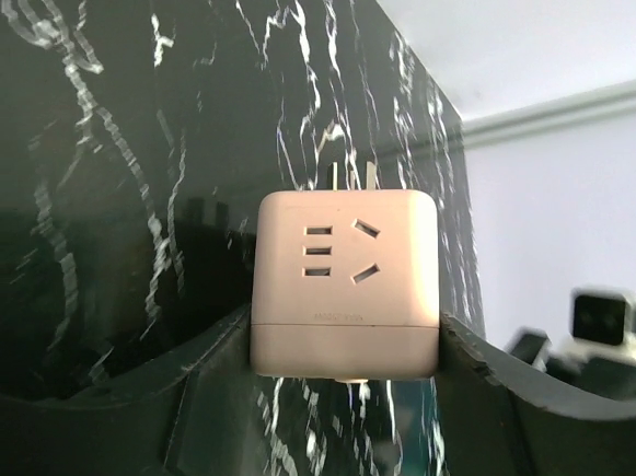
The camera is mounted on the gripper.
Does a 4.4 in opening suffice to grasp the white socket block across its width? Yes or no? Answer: Yes
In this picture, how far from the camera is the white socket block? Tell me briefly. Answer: Looks like 4.8 in.
